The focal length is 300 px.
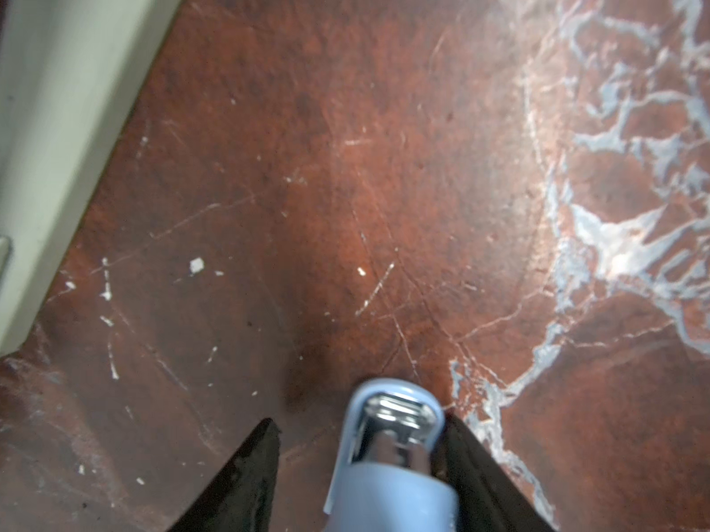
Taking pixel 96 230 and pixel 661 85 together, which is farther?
pixel 96 230

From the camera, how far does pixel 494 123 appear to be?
6.7 centimetres

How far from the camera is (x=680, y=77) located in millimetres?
60

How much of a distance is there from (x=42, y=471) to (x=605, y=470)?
215 millimetres

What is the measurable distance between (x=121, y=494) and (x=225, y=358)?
88mm

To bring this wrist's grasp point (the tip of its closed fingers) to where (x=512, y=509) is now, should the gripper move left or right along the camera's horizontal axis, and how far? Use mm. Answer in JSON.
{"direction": "right", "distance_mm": 30}

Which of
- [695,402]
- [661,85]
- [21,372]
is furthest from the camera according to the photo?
[21,372]

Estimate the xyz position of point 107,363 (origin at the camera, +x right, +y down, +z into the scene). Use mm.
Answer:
(-86, 32, 106)

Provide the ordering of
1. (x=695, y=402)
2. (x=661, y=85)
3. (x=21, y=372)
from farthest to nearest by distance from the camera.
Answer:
(x=21, y=372) → (x=695, y=402) → (x=661, y=85)

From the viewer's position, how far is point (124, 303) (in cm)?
9.7

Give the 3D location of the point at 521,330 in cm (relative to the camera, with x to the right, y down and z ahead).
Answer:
(4.6, 1.7, 8.2)

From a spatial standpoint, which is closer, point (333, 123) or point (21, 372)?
point (333, 123)

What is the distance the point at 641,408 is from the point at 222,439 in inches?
5.34

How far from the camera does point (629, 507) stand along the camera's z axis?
0.317 ft

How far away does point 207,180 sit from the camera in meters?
0.081

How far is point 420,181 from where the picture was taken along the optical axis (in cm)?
7.3

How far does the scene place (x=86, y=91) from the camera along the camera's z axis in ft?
0.230

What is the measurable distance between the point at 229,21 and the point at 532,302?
0.323 feet

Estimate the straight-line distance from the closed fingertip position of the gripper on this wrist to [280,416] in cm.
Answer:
2.9

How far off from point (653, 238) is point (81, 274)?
160 millimetres

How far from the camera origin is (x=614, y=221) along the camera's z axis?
0.070 metres

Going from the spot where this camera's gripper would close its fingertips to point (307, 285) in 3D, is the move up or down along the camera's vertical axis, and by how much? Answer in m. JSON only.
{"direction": "up", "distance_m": 0.045}

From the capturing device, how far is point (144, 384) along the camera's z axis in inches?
4.20

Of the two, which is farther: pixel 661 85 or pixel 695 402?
pixel 695 402

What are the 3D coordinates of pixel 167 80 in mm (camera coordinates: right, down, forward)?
(-46, -42, 74)

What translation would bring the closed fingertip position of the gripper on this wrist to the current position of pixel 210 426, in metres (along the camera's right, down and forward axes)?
(-0.054, 0.004, 0.015)

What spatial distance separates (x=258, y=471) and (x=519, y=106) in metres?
0.104
